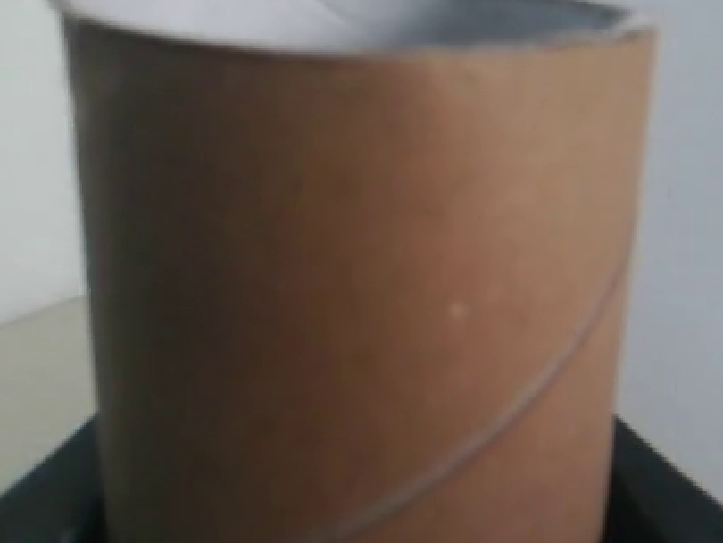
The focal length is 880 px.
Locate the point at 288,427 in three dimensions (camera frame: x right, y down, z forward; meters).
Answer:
(-0.006, 0.012, 0.068)

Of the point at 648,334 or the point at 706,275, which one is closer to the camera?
the point at 706,275

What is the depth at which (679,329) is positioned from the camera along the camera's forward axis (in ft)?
1.94

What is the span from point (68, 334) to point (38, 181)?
17.1 cm

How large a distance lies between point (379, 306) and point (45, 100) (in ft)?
3.12

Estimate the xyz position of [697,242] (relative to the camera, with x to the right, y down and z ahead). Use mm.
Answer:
(214, -19, 563)

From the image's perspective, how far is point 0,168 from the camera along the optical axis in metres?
0.91

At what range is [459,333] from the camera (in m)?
0.07

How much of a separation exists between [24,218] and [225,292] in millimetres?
966

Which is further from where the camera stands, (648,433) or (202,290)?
(648,433)

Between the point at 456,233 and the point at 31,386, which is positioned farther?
the point at 31,386

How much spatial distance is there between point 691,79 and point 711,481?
27.1 centimetres

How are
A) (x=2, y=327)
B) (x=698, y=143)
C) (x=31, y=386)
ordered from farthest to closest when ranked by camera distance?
1. (x=2, y=327)
2. (x=31, y=386)
3. (x=698, y=143)

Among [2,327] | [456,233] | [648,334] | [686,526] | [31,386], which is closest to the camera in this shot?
[456,233]

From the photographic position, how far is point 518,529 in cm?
7.8

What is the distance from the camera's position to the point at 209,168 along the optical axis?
61mm

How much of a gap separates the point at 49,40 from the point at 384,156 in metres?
0.94

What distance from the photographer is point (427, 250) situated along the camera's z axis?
0.06 m

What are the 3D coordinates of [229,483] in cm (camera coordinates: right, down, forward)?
(-1.0, 1.7, 7.1)

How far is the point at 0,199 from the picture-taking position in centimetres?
92.3

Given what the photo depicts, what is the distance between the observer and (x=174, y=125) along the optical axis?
0.201ft

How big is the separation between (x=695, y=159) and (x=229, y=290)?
53.5 cm

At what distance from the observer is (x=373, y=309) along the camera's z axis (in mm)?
64
